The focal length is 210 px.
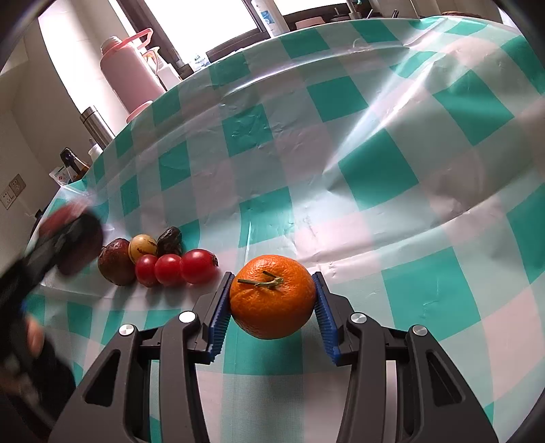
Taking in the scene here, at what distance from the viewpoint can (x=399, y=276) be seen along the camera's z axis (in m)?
0.11

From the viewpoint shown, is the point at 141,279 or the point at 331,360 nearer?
the point at 331,360

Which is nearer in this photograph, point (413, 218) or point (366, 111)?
point (413, 218)

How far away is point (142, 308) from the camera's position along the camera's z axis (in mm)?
194

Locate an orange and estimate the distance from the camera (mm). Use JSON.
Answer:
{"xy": [272, 296], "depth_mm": 92}

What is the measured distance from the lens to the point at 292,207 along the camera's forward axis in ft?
0.64

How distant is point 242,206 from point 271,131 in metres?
0.09

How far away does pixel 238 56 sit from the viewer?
225 mm

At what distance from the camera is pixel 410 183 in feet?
0.45

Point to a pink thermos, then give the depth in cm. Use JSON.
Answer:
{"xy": [127, 77], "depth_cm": 36.0}

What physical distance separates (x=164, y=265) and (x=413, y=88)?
0.29 metres

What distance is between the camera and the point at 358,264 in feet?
0.43

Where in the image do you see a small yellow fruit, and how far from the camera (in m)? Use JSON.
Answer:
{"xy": [141, 246], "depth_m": 0.216}

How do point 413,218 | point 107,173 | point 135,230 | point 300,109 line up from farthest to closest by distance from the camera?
point 107,173
point 135,230
point 300,109
point 413,218

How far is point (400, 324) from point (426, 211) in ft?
0.28

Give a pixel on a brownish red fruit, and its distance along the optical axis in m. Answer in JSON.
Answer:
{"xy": [115, 260], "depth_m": 0.209}

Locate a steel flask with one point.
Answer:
(97,125)

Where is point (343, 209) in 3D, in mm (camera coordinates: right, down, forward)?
(57, -14, 168)

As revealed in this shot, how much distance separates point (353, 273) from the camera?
0.427 feet

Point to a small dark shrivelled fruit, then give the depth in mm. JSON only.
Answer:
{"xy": [169, 240], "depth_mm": 212}

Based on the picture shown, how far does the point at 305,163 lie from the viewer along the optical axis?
0.673 ft

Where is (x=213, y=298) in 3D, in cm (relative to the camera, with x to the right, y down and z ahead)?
(-2.9, 3.5, 9.5)

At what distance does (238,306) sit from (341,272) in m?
0.07
